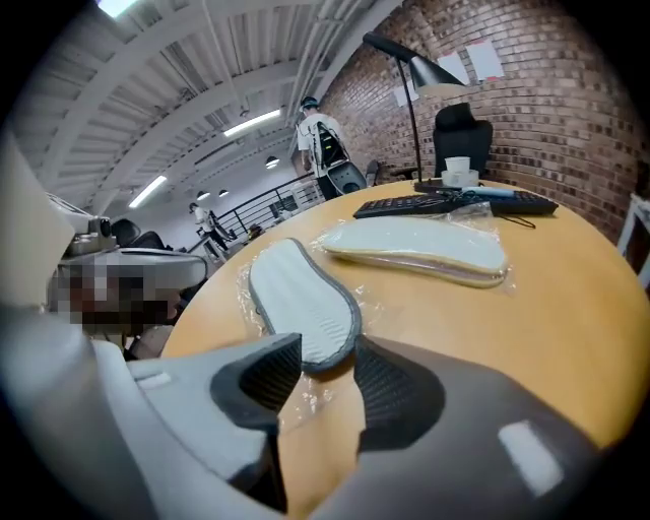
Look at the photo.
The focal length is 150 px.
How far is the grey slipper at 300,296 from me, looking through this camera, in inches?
It's 6.5 in away.
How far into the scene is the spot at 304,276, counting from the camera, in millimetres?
It's about 185 mm away.
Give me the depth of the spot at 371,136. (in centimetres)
That's 187.6 cm.
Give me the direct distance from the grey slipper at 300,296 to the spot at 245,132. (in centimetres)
It's about 511.8 cm.
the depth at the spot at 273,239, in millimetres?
The camera is 506 mm from the spot at 273,239.
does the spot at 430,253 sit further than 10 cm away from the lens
yes
